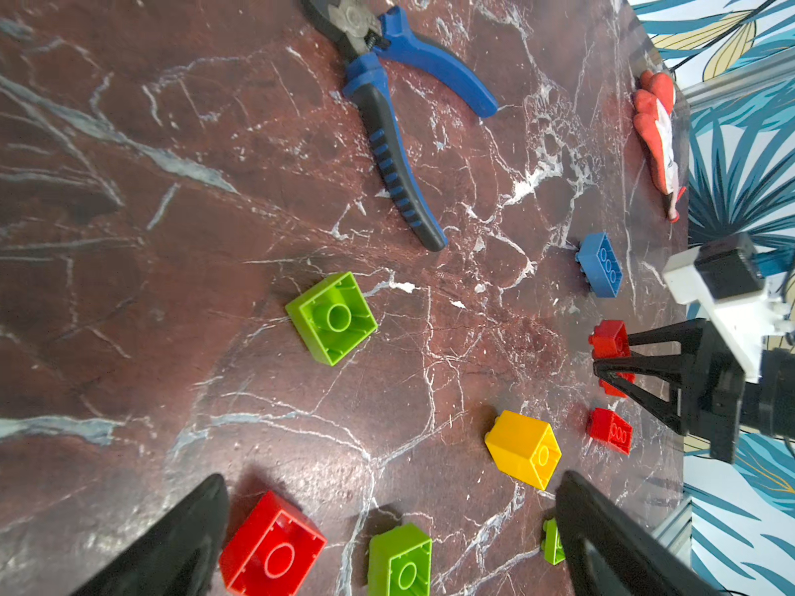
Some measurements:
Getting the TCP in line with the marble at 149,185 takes 0.099 m to the left and 0.065 m up.
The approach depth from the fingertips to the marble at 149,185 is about 0.079 m.
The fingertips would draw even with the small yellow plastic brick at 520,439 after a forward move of 0.112 m.
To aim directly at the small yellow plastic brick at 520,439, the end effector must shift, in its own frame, down.
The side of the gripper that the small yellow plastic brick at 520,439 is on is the right.
